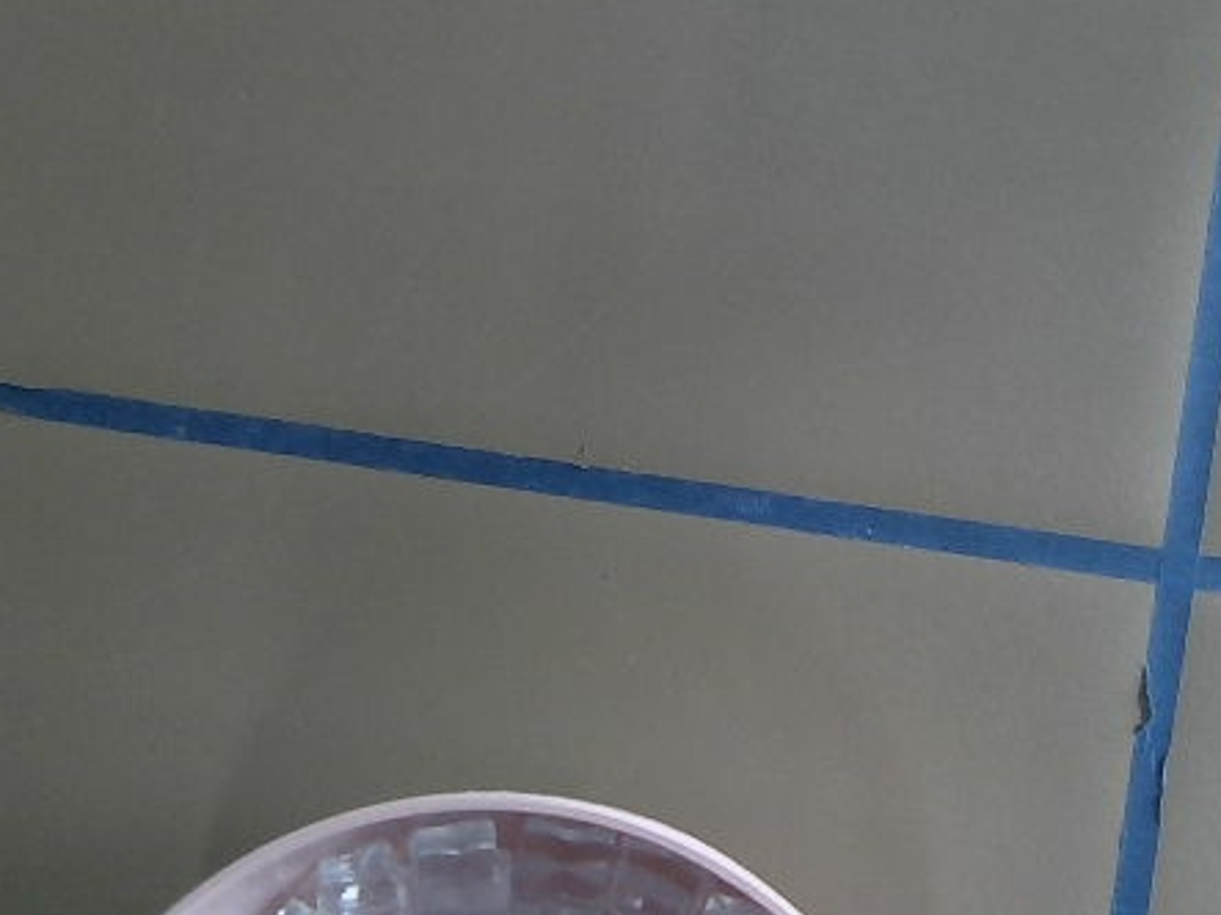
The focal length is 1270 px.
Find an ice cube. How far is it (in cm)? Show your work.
Location: (458, 880)
Opposite edges: (412, 890), (509, 872)
Span in pixels = √((509 − 412)² + (890 − 872)²) = 99 px
Actual span ≈ 2.4 cm
Distance = focal length × actual span / span in pixels = 1270 × 2.4 / 99 = 30.8 cm
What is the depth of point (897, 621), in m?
0.364
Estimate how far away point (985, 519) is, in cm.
36.5
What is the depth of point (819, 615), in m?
0.365
